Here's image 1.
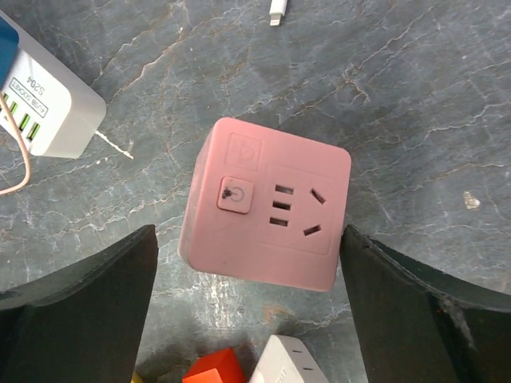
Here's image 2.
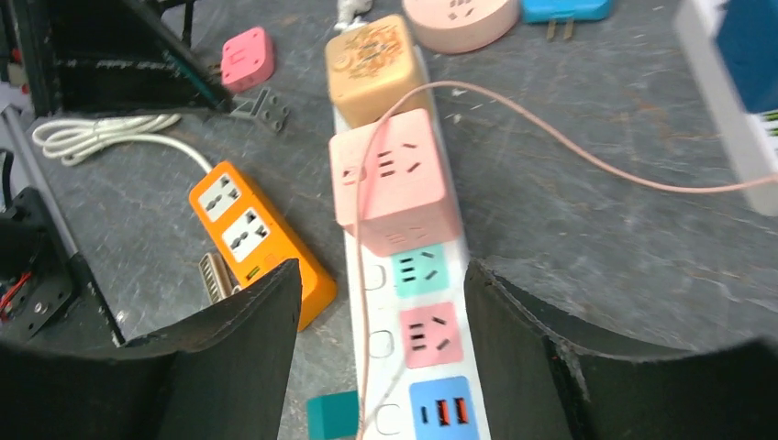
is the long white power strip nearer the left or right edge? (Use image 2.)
Right
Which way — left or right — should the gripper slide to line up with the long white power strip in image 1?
Left
